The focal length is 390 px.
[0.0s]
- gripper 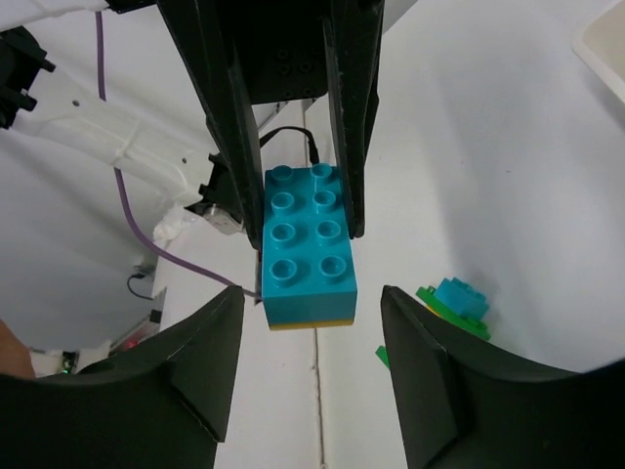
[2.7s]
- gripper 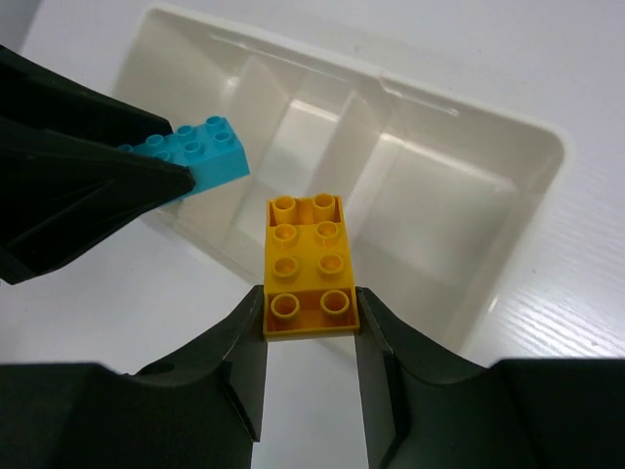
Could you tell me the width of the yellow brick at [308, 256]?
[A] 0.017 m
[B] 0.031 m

B

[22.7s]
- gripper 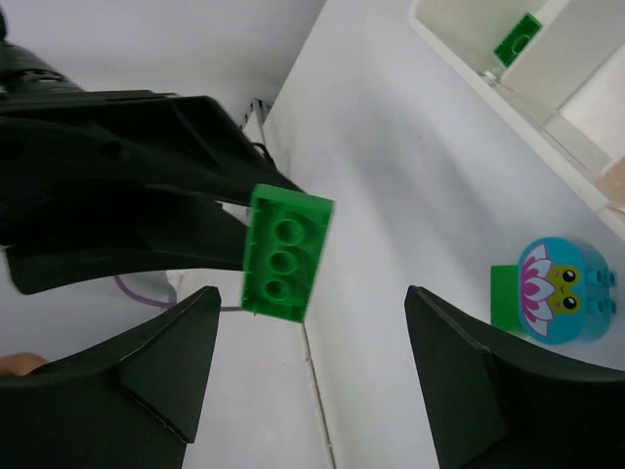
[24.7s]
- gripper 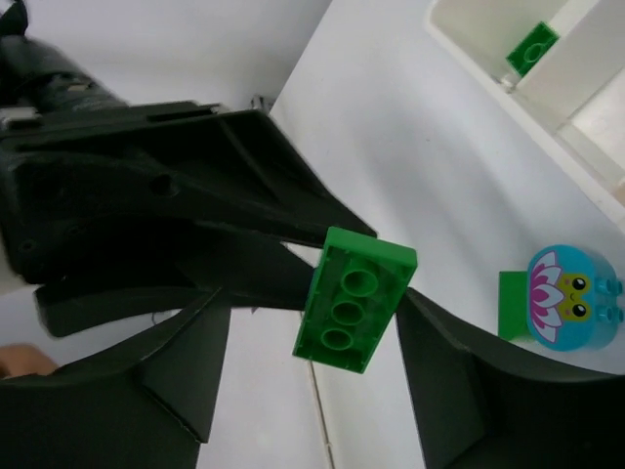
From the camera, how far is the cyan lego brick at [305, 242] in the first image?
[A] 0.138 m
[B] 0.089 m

A

